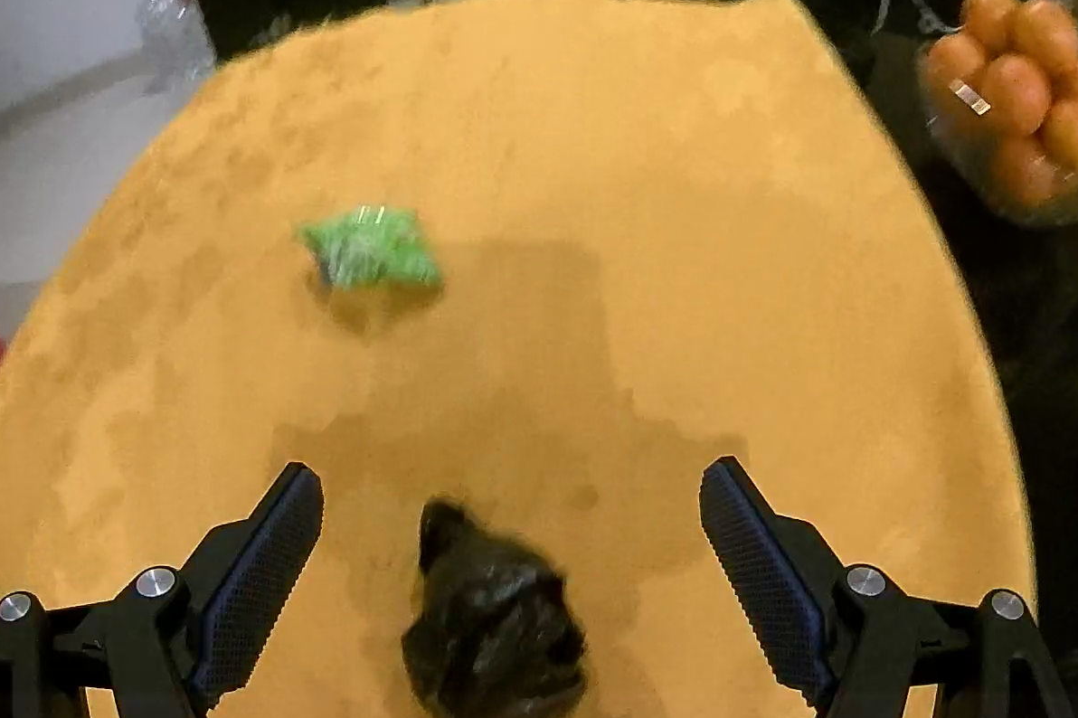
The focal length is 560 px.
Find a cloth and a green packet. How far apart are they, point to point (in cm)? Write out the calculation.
Cloth: at (689, 250), depth ~ 24.1 cm
Green packet: at (373, 242), depth ~ 23.7 cm
Difference across the image ~ 14.0 cm
Depth difference = 24.1 - 23.7 = 0.4 cm
Distance = sqrt(difference across the image**2 + depth difference**2) = sqrt(14.0**2 + 0.4**2) = 14.0 cm
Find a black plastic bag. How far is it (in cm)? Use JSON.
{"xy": [494, 647], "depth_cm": 10.7}
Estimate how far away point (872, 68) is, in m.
0.372
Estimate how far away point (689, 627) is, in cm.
14.4
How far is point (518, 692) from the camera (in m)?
0.103
